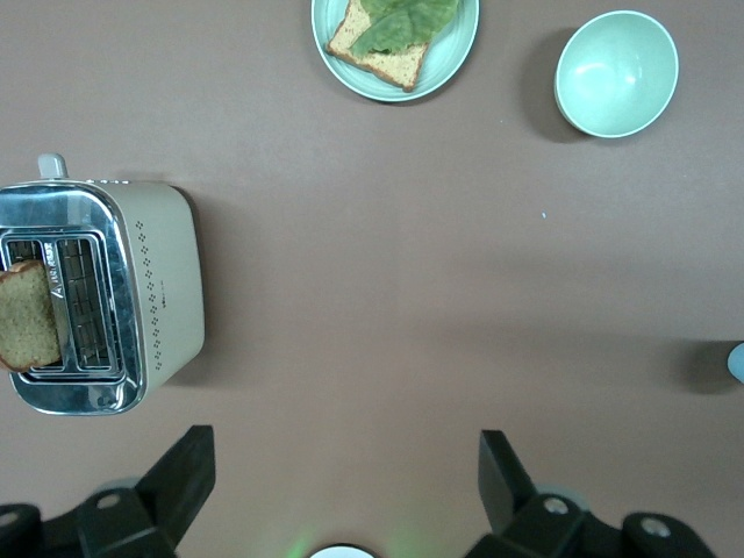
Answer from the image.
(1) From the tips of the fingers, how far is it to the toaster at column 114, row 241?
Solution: around 39.6 cm
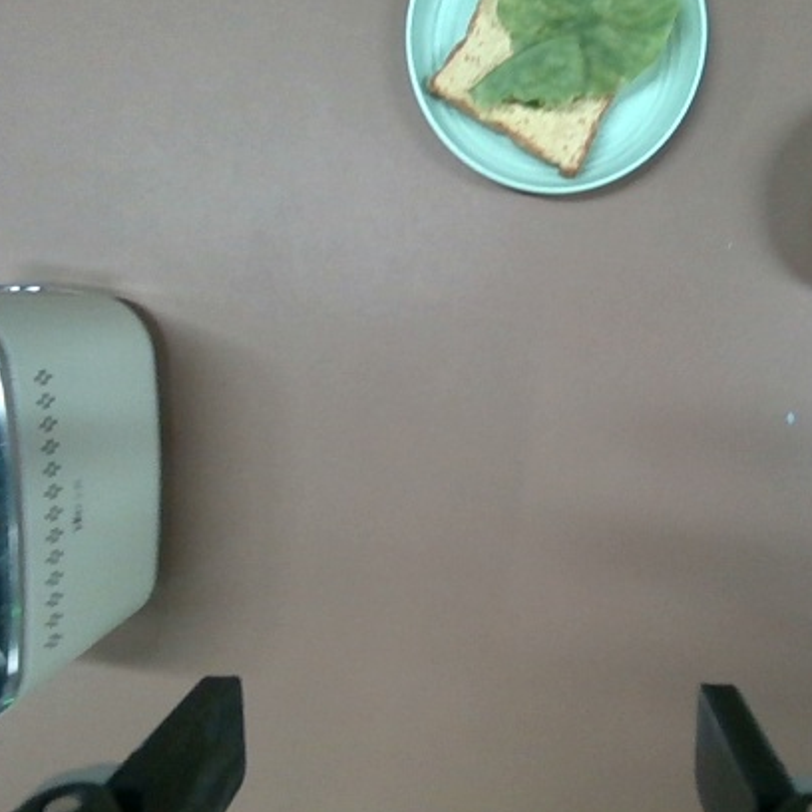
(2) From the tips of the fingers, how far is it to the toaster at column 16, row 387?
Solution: around 37.3 cm
